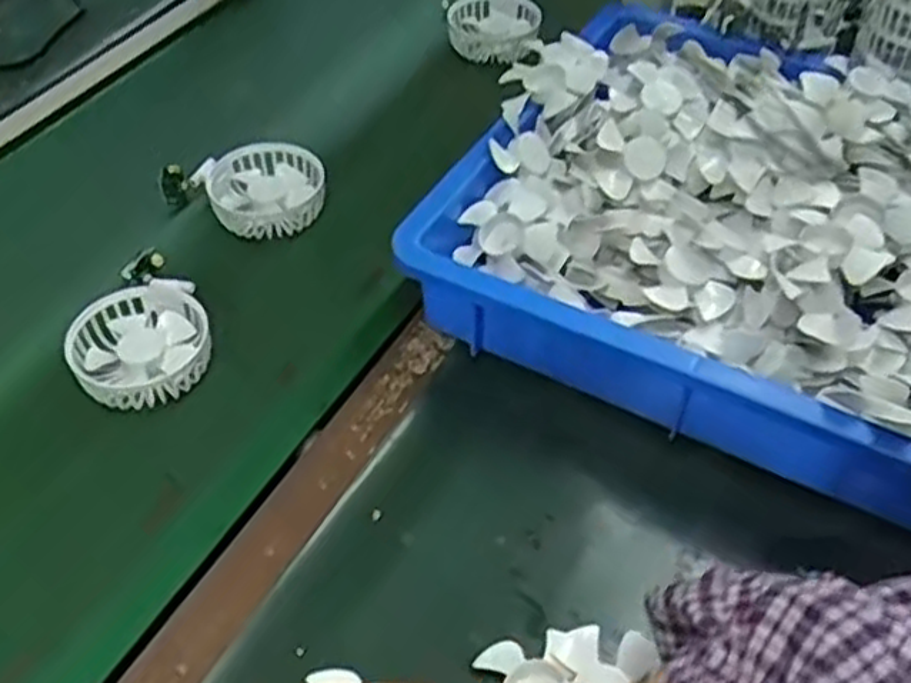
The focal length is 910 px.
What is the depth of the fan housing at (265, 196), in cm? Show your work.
Opposite edges: (189, 182), (326, 182)
Actual span ≈ 10.9 cm
Span in pixels = 326 - 189 = 137 px
Depth = focal length * actual span / span in pixels = 910 * 10.9 / 137 = 72.4 cm
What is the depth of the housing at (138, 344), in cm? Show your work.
Opposite edges: (63, 344), (213, 344)
Actual span ≈ 10.0 cm
Span in pixels = 213 - 63 = 150 px
Depth = focal length * actual span / span in pixels = 910 * 10.0 / 150 = 60.7 cm
